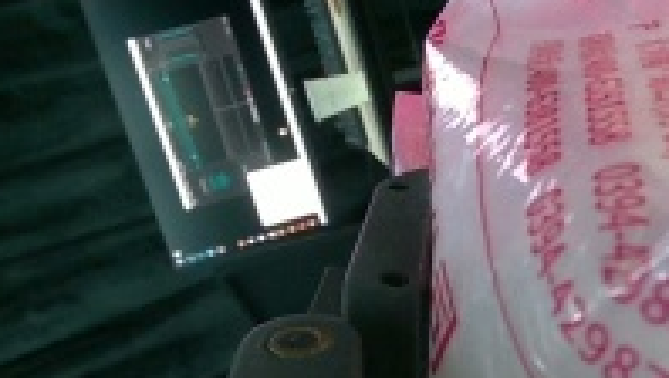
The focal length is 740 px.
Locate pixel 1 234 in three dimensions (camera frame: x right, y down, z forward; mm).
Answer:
(-1051, 154, 2623)

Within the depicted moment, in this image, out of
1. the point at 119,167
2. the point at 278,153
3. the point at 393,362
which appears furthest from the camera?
the point at 119,167

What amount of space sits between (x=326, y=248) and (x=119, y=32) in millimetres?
804

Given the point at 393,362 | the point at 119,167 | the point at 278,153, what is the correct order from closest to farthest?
the point at 393,362
the point at 278,153
the point at 119,167

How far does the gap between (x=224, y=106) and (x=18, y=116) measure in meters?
0.846

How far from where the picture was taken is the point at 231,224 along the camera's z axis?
6.943ft

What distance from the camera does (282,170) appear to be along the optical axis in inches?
81.99

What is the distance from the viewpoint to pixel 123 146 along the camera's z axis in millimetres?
2553

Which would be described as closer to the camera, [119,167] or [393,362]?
[393,362]

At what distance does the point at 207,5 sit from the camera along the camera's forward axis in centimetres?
205.0

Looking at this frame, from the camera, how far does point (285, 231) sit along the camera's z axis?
2.120 meters

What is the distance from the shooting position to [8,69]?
2.543 meters

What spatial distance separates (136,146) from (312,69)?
51.1 centimetres

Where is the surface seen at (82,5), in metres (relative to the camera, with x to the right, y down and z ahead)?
(-0.625, -0.469, 2.069)

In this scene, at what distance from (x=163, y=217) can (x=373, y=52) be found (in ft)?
3.326

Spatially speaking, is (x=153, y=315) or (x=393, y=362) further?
(x=153, y=315)

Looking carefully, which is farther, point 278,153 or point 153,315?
point 153,315

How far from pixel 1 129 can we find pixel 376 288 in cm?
269.1

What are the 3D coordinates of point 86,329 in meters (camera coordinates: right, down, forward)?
(-0.814, 0.477, 2.655)

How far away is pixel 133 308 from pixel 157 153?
2.474 feet

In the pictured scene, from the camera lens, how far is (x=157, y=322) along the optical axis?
8.650 ft

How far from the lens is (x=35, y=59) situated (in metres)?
2.532

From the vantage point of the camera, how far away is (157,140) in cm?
210.1
